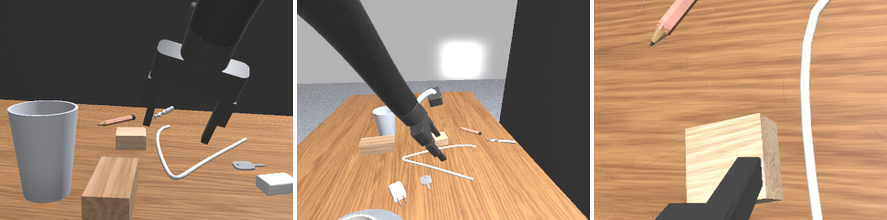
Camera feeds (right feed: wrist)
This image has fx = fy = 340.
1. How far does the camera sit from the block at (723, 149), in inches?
Around 7.6 inches
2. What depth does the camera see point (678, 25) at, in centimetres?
Around 26.8 centimetres
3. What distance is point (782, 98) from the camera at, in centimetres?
Around 21.2 centimetres
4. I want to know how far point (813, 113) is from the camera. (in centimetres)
Around 19.9 centimetres
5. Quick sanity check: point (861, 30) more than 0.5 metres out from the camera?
No
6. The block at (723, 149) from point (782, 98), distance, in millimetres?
Around 48 millimetres
